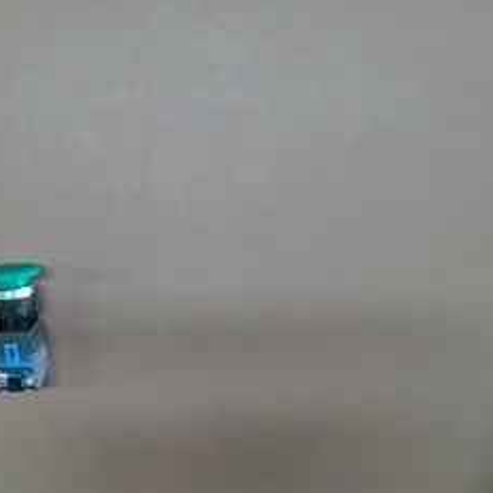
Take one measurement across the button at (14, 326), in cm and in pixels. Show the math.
Physical span ≈ 7.9 cm
Endpoints: (9, 265), (21, 390)
Span in pixels = √((21 - 9)² + (390 - 265)²) = 126 px
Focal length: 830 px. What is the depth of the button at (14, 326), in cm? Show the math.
Depth = focal length · physical span / span in pixels = 830 · 7.9 / 126 = 52.0 cm
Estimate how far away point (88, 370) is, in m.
0.549
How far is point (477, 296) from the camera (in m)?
0.537
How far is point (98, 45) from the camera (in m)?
0.519
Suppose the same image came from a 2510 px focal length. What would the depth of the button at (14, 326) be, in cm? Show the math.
Depth = focal length · physical span / span in pixels = 2510 · 7.9 / 126 = 157.4 cm
